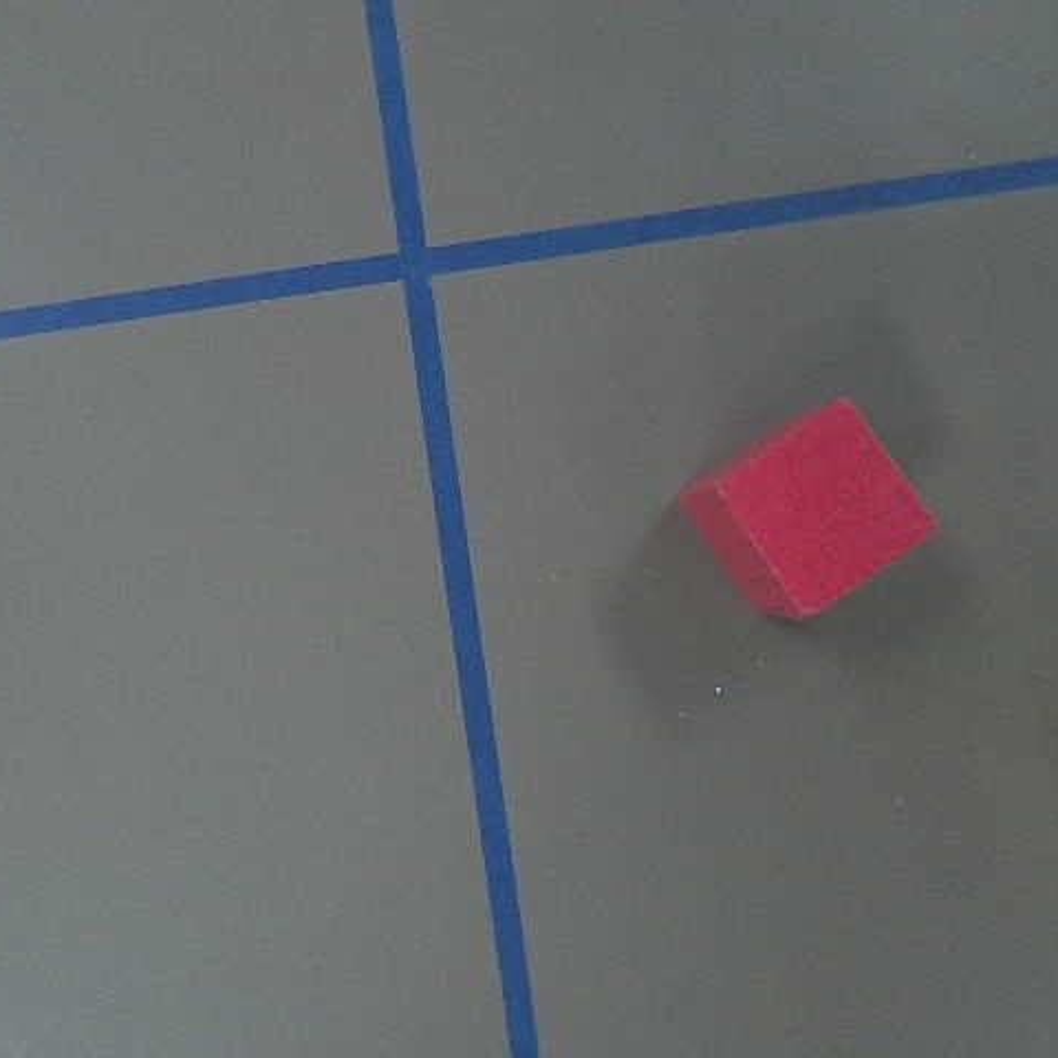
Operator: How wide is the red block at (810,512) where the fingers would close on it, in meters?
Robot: 0.060
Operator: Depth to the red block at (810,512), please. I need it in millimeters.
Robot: 308
